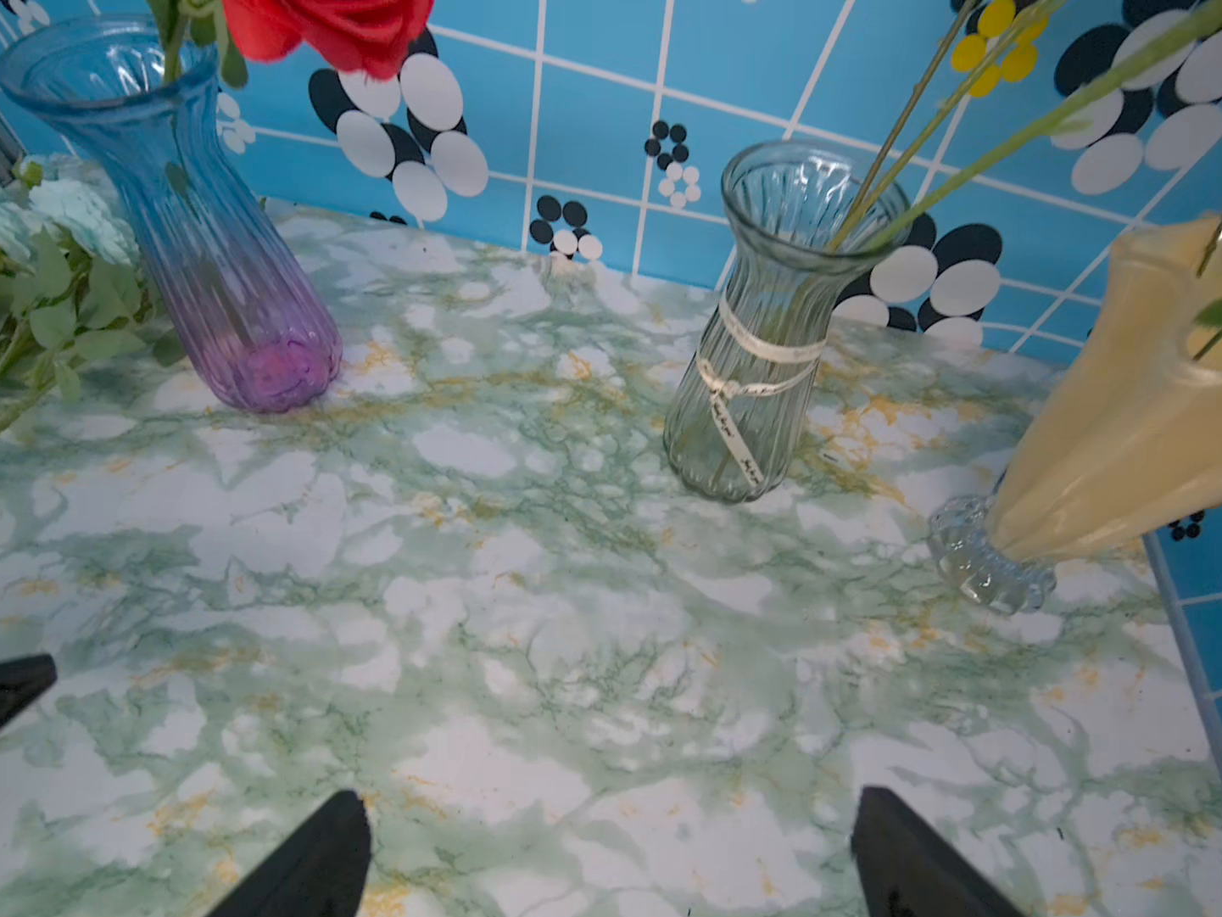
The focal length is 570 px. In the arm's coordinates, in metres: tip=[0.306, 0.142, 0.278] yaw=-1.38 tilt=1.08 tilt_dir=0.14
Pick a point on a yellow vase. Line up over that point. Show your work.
Yellow vase: at (1160, 424)
Spot straight below the gripper: (555, 892)
Gap right in the picture ≈ 0.266 m
Gap up in the picture ≈ 0.165 m
Picture right, in the arm's axes = (cos(yaw), sin(yaw)) = (cos(-1.38), sin(-1.38)) = (0.190, -0.982)
Picture up, in the arm's axes = (-sin(yaw), cos(yaw)) = (0.982, 0.190)
Move = gap right * picture right + gap up * picture up = 0.266 * (0.190, -0.982) + 0.165 * (0.982, 0.190) = (0.213, -0.230) m
Goal = tip + move = (0.306, 0.142) + (0.213, -0.230) = (0.519, -0.088) m
Length of the move = sqrt(0.213^2 + (-0.230)^2) = 0.313 m
Lined up before moving (within 0.02 m)? 0.313 >= 0.02, so no
